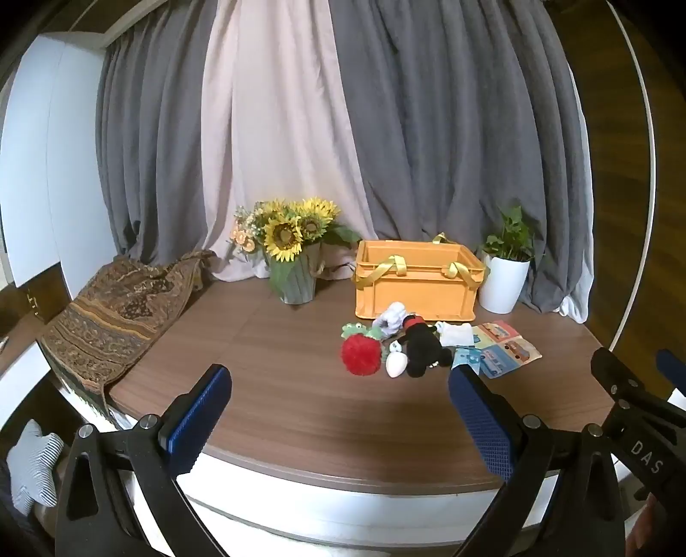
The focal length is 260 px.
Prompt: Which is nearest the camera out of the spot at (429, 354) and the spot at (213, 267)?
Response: the spot at (429, 354)

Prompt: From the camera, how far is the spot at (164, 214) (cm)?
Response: 72.5 cm

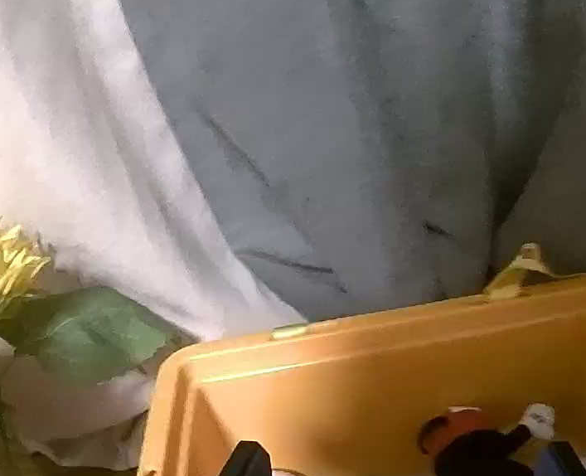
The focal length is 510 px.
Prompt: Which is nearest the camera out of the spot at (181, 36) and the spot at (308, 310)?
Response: the spot at (181, 36)

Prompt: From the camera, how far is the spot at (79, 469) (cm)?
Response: 40.4 cm

